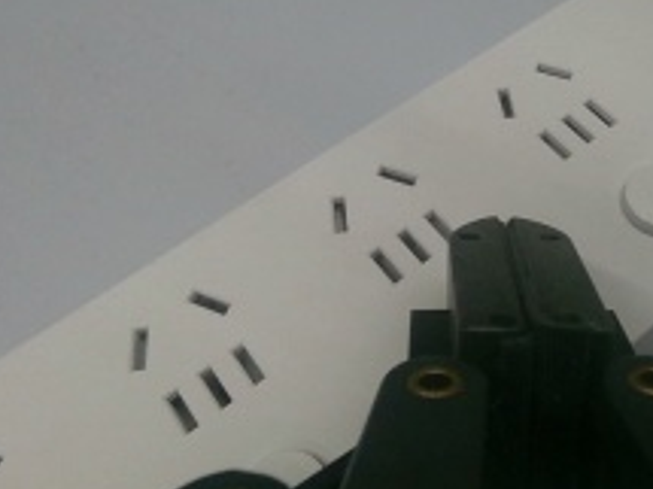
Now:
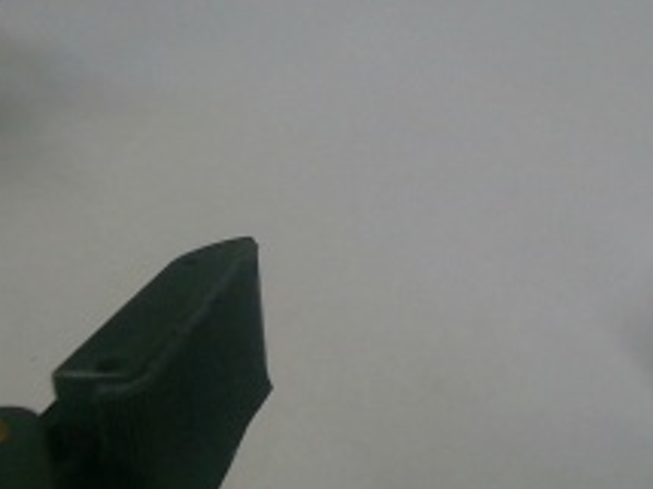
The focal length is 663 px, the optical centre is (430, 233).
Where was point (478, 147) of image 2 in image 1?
out of view
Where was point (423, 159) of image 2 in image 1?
out of view
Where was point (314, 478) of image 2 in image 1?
out of view
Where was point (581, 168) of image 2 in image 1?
out of view
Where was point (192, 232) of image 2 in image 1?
out of view
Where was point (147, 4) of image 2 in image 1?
out of view
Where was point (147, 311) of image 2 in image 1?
on the gripper
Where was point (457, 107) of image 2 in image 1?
out of view
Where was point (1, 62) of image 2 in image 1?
out of view
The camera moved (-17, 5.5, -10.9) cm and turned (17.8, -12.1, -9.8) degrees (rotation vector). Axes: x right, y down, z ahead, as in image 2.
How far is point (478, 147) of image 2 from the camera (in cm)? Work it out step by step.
In image 1: out of view, so can't triangulate
Estimated depth ≈ 31.6 cm
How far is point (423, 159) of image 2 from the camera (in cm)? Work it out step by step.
In image 1: out of view, so can't triangulate
Estimated depth ≈ 31.1 cm
